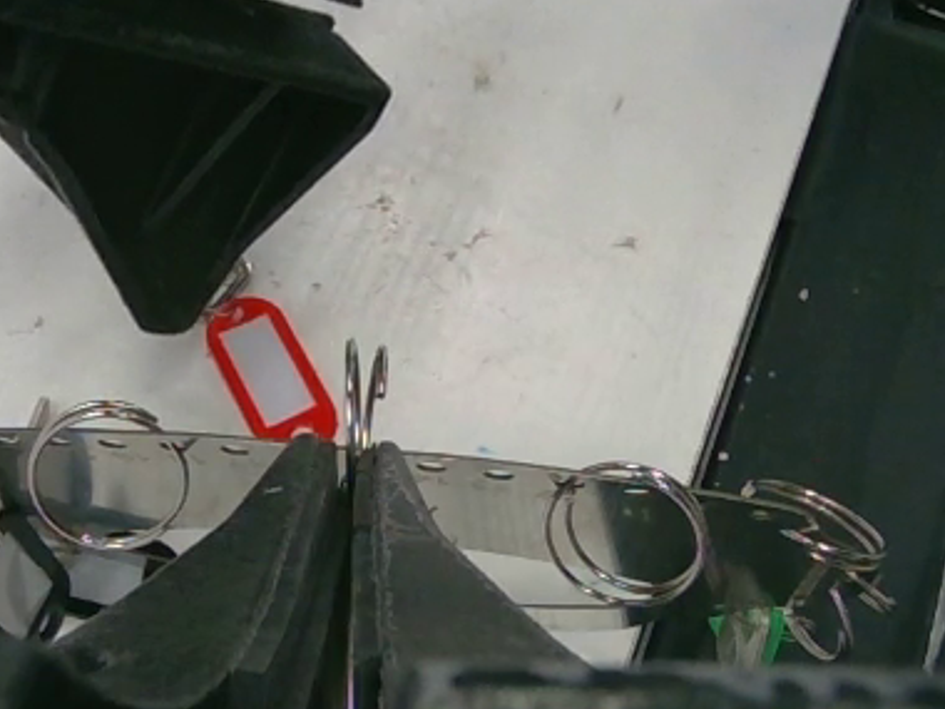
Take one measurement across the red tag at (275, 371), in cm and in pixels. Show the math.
Physical span ≈ 2.2 cm
Endpoints: (231, 395), (306, 355)
Span in pixels = √((306 − 231)² + (395 − 355)²) = 85 px
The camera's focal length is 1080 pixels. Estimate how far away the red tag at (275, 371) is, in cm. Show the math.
Depth = focal length × physical span ÷ span in pixels = 1080 × 2.2 ÷ 85 = 28.0 cm
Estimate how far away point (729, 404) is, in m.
0.289
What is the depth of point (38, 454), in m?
0.160
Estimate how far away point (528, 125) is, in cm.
32.6
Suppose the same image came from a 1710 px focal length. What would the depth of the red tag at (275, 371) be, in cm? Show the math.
Depth = focal length × physical span ÷ span in pixels = 1710 × 2.2 ÷ 85 = 44.3 cm
